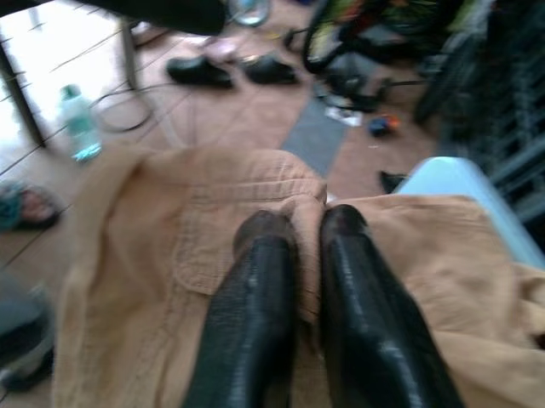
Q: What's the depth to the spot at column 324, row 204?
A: Around 0.098 m
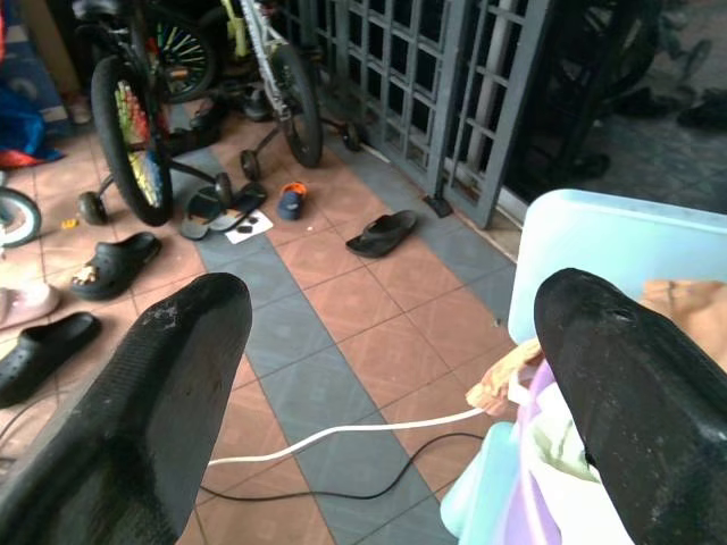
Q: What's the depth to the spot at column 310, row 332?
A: Around 1.065 m
